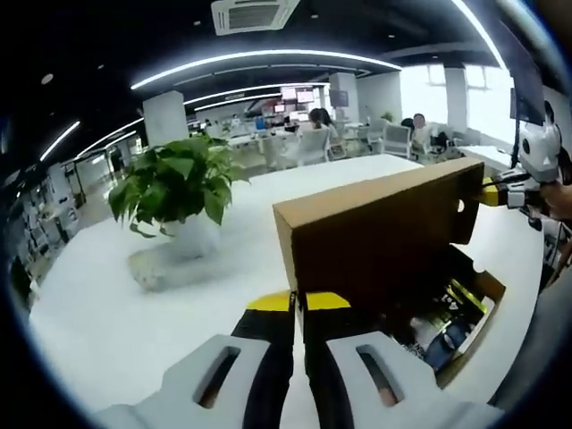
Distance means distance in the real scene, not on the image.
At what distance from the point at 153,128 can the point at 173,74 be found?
1536 millimetres

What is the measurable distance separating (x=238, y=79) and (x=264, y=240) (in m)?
6.104

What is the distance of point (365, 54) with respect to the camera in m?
3.578

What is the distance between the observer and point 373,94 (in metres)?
5.148

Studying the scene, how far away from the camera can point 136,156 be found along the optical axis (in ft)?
1.000

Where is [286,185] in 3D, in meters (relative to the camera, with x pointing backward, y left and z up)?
(-0.820, 0.033, 0.097)

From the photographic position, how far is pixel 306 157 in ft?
6.836

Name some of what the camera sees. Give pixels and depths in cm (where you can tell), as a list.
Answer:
- table [116,313]
- white pot [195,238]: 41.7 cm
- brown cardboard shoe box [478,295]

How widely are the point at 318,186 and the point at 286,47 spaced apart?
4.062 meters

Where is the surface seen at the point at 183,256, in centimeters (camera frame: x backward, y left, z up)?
(-44.6, 30.4, -13.6)

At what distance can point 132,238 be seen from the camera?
1.811 ft

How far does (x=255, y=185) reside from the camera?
874 mm

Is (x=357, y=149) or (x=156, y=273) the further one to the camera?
(x=357, y=149)

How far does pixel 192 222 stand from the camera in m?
0.390

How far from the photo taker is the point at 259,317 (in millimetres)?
79

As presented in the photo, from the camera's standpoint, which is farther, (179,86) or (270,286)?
(179,86)

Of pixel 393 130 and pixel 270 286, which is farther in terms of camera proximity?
pixel 393 130

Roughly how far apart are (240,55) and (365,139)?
327.4 cm
